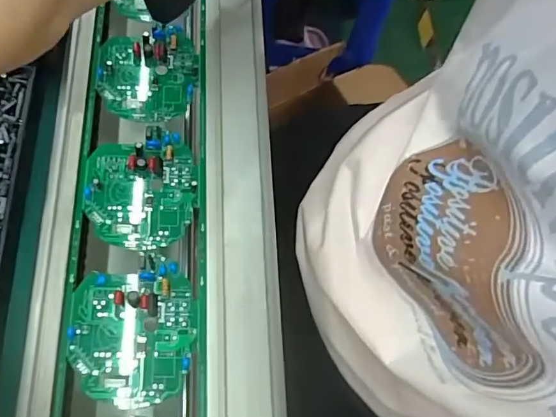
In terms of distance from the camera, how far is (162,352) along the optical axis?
11.37 inches

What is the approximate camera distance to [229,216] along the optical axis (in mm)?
323

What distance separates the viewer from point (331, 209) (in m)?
0.387

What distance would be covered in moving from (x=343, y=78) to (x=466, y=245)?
0.955 metres

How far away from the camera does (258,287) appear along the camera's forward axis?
30.7 centimetres

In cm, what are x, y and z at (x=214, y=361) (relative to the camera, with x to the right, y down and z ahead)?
(-4.2, 10.0, 29.2)

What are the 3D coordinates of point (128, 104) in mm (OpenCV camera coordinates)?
(-121, -84, 348)

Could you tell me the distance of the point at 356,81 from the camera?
3.862ft

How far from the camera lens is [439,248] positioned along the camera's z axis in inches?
10.79

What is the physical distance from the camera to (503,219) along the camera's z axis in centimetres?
27.4

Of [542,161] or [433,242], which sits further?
[433,242]

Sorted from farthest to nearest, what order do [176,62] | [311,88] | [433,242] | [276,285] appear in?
[311,88], [176,62], [276,285], [433,242]

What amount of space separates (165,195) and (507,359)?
0.229m

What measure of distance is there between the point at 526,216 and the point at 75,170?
0.283 m

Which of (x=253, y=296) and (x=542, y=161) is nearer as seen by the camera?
(x=542, y=161)

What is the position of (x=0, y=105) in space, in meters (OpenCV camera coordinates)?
(-0.199, -0.074, 0.294)

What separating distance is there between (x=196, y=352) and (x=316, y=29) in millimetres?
1217

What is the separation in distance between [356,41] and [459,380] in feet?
3.207

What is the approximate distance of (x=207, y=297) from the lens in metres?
0.308

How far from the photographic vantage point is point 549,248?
0.247 m

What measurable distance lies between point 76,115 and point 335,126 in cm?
40.8

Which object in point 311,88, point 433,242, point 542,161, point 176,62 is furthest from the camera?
point 311,88

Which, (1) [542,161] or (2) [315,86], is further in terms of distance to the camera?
(2) [315,86]
